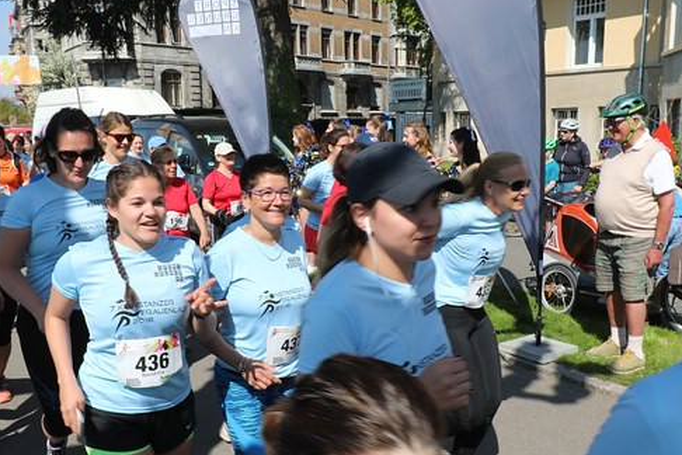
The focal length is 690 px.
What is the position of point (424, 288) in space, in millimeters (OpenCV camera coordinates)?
(334, 254, 2769)

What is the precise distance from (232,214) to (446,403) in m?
6.94

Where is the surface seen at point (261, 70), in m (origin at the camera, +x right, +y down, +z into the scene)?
(-0.96, -1.85, 8.32)

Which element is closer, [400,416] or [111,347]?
[400,416]

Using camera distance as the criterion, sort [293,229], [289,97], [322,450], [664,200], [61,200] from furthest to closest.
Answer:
[289,97]
[664,200]
[61,200]
[293,229]
[322,450]

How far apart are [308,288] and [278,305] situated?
217mm

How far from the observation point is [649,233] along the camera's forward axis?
5.82 meters

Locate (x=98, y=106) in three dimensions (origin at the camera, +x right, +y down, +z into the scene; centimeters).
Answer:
(-641, -316, 1820)

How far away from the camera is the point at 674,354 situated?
6171 millimetres

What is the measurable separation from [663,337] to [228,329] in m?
4.94

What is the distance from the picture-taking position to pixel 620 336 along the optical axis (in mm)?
6468

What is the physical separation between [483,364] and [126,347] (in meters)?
1.88

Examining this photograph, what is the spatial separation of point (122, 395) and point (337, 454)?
2006 millimetres

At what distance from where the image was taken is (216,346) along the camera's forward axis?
10.8 feet

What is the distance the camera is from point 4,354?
5770 millimetres

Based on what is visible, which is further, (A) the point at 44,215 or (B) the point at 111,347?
(A) the point at 44,215

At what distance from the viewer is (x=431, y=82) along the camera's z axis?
27891mm

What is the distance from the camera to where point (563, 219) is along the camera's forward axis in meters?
7.59

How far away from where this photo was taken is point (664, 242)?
5790 millimetres

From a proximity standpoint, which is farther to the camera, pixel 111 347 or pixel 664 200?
pixel 664 200

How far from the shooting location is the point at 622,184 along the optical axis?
5.83 metres

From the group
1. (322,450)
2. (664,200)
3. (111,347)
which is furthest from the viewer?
(664,200)

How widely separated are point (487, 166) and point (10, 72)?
19.2 metres
